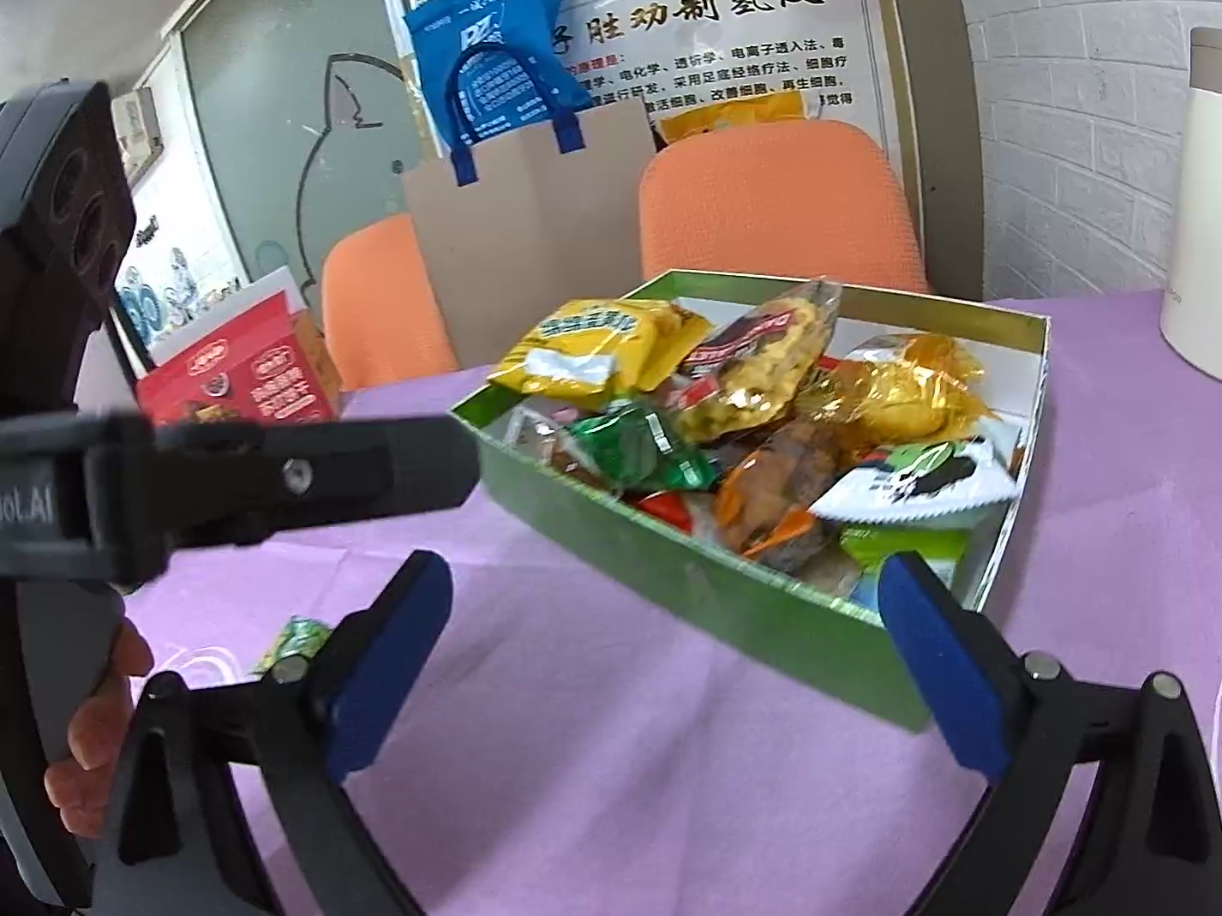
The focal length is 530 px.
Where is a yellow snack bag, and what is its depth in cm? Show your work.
Location: (592, 350)
Opposite edges: (510, 350), (689, 350)
Span in the image = 689 - 510 = 179 px
Actual span ≈ 9.5 cm
Depth = focal length · actual span / span in the image = 530 · 9.5 / 179 = 28.1 cm
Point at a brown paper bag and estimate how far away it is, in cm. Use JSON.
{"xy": [545, 226], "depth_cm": 74.0}
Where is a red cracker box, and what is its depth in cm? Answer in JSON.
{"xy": [264, 366], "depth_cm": 41.1}
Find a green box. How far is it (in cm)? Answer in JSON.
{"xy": [830, 644], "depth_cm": 14.2}
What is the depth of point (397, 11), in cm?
73.4
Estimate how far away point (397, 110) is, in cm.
90.7
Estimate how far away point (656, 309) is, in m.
0.272
